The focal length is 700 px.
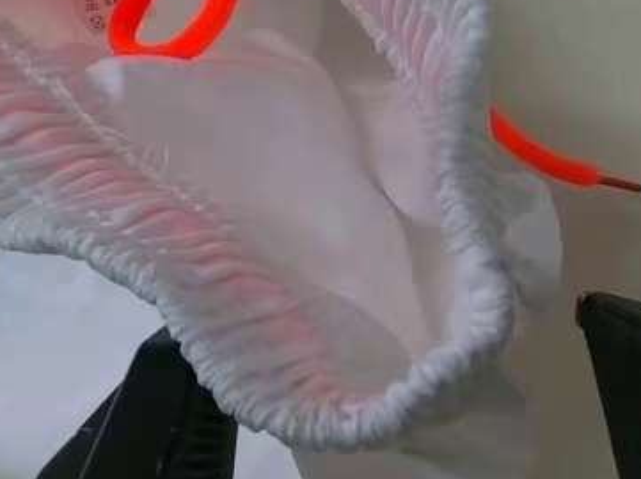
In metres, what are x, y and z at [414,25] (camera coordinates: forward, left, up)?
(0.079, -0.011, 0.024)

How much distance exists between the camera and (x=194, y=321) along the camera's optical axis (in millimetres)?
65

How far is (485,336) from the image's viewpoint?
0.065 m

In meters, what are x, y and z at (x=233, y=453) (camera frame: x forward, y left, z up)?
(0.077, 0.009, -0.023)

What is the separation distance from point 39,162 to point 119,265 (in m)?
0.015

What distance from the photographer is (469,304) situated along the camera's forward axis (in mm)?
67

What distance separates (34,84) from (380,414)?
5.0 cm

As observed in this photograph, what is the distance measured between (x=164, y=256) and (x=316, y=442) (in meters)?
0.023

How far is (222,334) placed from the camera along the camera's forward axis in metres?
0.065

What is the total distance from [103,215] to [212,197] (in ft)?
0.040

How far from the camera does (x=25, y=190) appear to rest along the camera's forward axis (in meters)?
0.071

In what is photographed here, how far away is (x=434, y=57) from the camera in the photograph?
77mm

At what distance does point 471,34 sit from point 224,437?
0.048 metres

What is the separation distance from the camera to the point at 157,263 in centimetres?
6.7

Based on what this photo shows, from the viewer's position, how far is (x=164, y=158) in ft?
0.258

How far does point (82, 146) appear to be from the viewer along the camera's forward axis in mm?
74

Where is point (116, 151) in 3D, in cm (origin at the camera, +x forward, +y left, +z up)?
(7.5, 2.2, 0.9)
